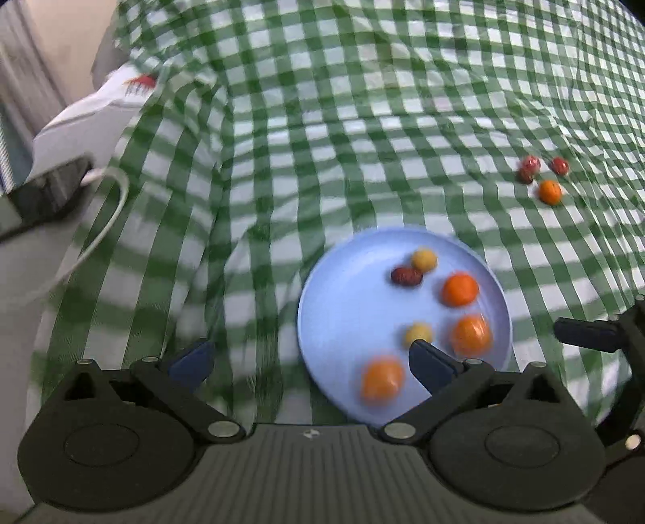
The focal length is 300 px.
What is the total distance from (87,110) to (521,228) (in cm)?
59.1

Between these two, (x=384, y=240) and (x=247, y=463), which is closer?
(x=247, y=463)

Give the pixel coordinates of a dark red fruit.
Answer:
(406, 277)

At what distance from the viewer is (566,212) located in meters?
0.315

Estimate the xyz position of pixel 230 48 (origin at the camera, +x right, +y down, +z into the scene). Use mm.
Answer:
(-145, -387, 408)

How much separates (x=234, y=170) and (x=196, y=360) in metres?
0.358

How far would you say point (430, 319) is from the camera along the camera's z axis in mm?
266

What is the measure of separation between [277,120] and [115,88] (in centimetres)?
28.3

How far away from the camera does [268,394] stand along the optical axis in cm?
22.4

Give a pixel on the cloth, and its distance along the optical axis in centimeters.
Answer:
(322, 121), 46.5 centimeters

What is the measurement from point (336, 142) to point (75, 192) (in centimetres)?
35.8

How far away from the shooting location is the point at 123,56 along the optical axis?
1.216 ft

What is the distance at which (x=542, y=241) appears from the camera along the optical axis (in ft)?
0.987

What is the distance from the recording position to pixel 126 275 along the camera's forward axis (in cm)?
21.6

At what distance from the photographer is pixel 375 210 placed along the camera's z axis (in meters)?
0.335

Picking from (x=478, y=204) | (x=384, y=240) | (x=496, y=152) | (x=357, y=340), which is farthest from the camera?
(x=496, y=152)

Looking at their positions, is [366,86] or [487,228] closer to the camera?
[487,228]

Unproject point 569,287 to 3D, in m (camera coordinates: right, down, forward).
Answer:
(0.306, 0.022, 0.260)

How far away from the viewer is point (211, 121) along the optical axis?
42.4 centimetres

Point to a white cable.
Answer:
(123, 195)

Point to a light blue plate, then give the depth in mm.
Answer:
[343,314], 275 mm
